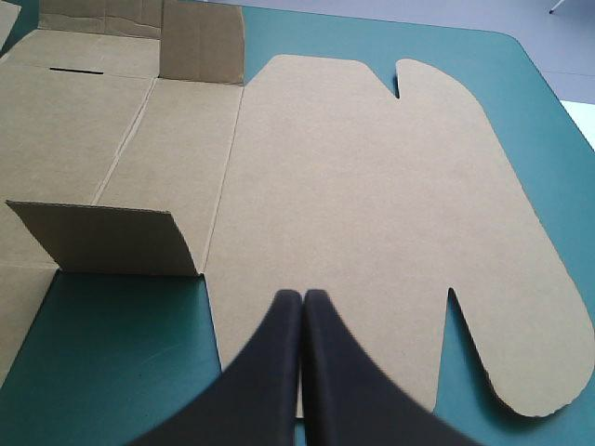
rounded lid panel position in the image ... x=372, y=214
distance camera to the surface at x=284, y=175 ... 42.4 cm.
